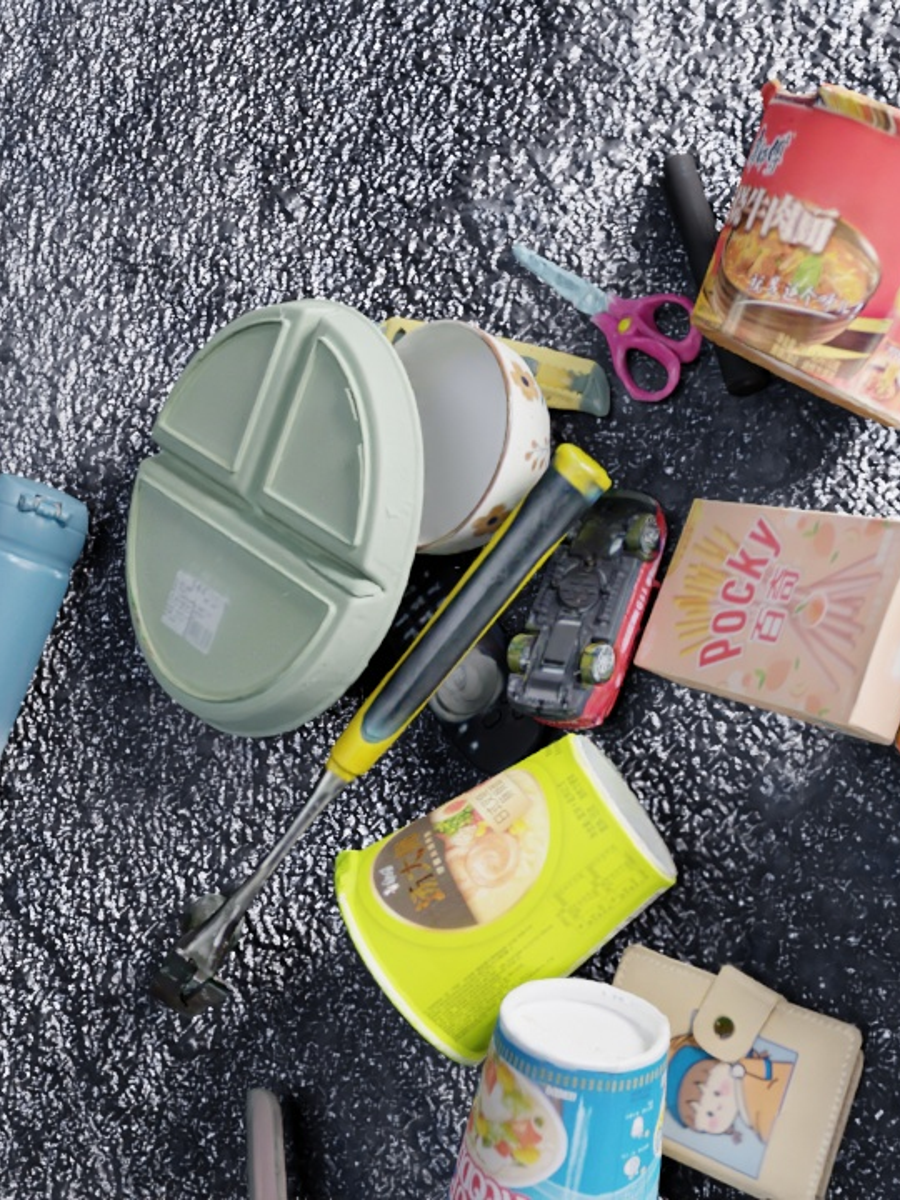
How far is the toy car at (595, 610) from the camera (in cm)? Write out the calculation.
Edge pixels: (634, 491), (544, 724)
True size across the view ~ 11.8 cm
Size in pixels = sqrt((634 - 544)**2 + (724 - 491)**2) = 250 px
Focal length ~ 1530 px
Depth = focal length * true size / size in pixels = 1530 * 11.8 / 250 = 72.2 cm
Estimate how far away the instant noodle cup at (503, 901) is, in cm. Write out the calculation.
Edge pixels: (376, 981), (639, 804)
True size across the view ~ 14.1 cm
Size in pixels = sqrt((639 - 376)**2 + (981 - 804)**2) = 317 px
Depth = focal length * true size / size in pixels = 1530 * 14.1 / 317 = 68.1 cm
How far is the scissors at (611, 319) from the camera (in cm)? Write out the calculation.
Edge pixels: (521, 244), (652, 401)
True size across the view ~ 10.4 cm
Size in pixels = sqrt((652 - 521)**2 + (401 - 244)**2) = 204 px
Depth = focal length * true size / size in pixels = 1530 * 10.4 / 204 = 78.0 cm
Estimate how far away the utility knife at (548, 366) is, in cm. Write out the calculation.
Edge pixels: (383, 333), (610, 394)
True size across the view ~ 12.3 cm
Size in pixels = sqrt((610 - 383)**2 + (394 - 333)**2) = 235 px
Depth = focal length * true size / size in pixels = 1530 * 12.3 / 235 = 80.1 cm
